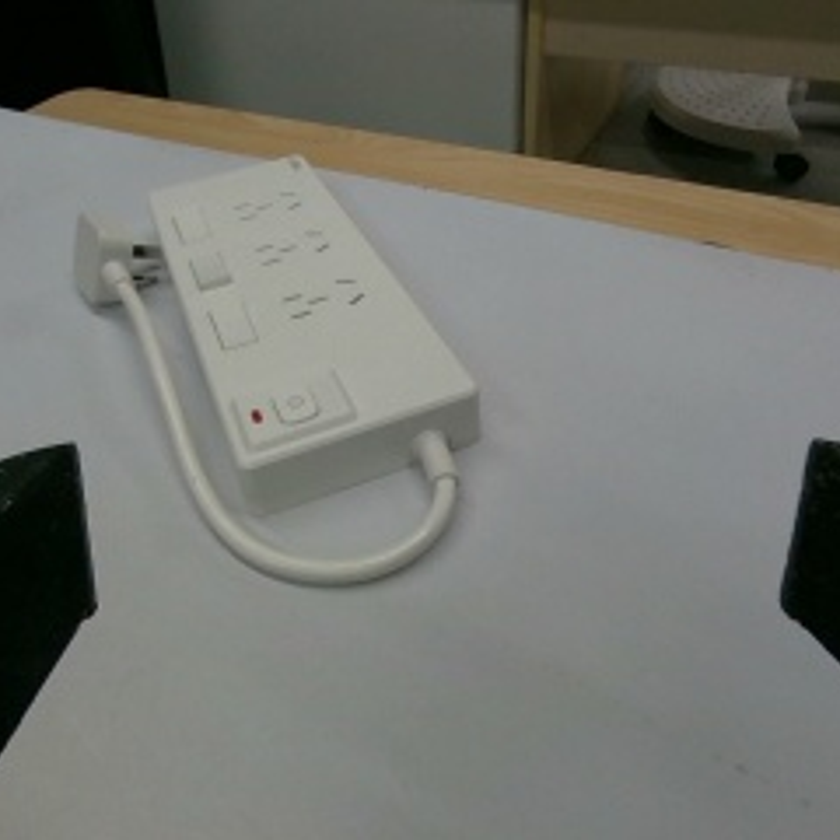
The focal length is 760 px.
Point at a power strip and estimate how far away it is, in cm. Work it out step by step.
Location: (337, 376)
Edge pixels: (201, 356), (400, 290)
Size in pixels = sqrt((400 - 201)^2 + (356 - 290)^2) = 210 px
Actual size ≈ 8.2 cm
Depth = focal length * actual size / size in pixels = 760 * 8.2 / 210 = 29.7 cm
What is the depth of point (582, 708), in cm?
20.0
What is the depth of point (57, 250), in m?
0.408
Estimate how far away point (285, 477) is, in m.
0.250
